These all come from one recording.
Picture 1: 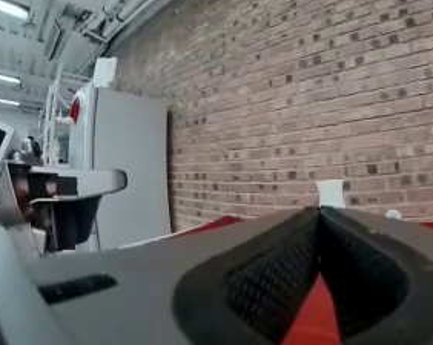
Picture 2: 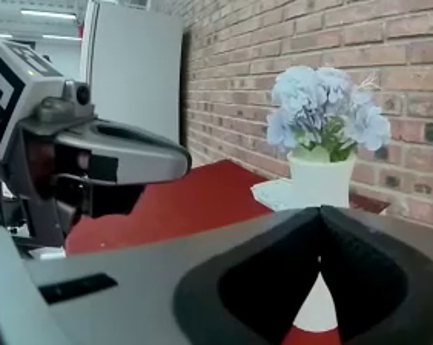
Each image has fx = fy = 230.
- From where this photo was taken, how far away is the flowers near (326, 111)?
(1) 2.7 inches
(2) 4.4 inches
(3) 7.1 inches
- 3
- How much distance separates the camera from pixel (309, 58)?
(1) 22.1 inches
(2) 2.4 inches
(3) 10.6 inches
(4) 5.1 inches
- 1
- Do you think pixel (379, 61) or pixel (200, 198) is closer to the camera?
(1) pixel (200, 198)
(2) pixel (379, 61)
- 2
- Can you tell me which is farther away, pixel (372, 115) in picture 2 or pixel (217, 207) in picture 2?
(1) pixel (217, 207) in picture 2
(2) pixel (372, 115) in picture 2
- 1
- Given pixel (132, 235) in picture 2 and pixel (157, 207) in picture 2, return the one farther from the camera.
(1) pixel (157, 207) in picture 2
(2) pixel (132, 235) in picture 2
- 1
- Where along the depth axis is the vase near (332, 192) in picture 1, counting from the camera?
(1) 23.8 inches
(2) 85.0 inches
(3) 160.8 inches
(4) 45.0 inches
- 1
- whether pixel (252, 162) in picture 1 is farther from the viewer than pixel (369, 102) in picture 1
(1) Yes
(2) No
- 1
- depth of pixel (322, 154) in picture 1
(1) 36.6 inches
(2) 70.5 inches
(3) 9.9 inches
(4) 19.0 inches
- 1
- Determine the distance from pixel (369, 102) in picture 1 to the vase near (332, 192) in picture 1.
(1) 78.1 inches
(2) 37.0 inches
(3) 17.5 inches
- 3
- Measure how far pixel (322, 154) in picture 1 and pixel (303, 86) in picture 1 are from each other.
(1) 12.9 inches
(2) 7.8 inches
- 1
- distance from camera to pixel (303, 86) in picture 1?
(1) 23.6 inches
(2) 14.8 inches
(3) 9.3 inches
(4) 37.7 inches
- 4
